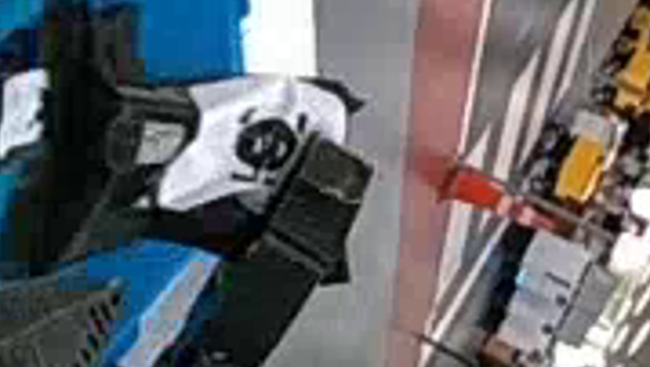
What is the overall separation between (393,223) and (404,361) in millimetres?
2388

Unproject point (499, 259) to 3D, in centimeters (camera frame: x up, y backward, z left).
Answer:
(-76.7, -796.4, -178.5)

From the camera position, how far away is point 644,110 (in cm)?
931.3

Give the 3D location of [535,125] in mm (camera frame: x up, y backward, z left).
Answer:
(567, -7469, -2052)

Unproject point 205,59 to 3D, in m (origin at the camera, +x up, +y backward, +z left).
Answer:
(0.089, -0.561, 0.084)

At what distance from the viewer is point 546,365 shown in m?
8.228

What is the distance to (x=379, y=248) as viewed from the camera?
4.481m

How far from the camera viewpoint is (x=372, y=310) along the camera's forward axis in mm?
4998

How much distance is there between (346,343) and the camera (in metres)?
4.823

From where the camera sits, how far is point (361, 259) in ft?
13.890

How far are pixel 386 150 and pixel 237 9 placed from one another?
3.272 m

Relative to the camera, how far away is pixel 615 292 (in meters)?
8.112

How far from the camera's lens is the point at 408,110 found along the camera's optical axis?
12.506 ft

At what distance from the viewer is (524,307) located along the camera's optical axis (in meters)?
8.137
